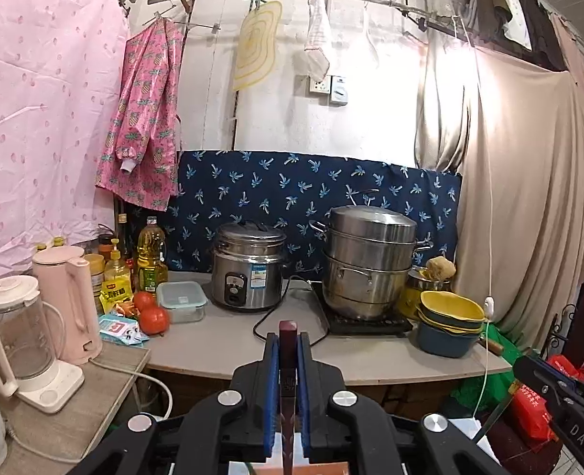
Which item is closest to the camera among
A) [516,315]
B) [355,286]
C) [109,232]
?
[355,286]

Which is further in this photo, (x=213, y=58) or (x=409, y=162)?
(x=409, y=162)

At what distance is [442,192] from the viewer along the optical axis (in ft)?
3.67

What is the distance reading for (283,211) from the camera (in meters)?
1.15

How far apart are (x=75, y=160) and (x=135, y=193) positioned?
0.939 ft

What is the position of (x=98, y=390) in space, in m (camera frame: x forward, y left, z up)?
(0.431, 0.387, -0.295)

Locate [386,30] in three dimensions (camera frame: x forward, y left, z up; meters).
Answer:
(1.114, -0.455, 1.016)

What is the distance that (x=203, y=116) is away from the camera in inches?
45.47

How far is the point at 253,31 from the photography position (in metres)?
0.91

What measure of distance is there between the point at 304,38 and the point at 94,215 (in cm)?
114.0

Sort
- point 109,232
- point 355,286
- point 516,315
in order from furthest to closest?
1. point 516,315
2. point 109,232
3. point 355,286

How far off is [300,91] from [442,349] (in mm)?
1123

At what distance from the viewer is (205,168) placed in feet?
3.60

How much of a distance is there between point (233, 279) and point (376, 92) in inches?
39.80

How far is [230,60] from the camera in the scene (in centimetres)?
111.1

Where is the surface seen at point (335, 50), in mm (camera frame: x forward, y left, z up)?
(1128, -196, 848)

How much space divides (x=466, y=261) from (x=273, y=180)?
841 mm

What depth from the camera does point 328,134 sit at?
1.21 metres

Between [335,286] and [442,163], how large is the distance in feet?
2.51

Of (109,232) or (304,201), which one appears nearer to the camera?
(109,232)

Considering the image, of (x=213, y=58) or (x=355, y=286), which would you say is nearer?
(x=355, y=286)

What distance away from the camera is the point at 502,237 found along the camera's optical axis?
39.45 inches

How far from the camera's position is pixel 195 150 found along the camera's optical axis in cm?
108.3
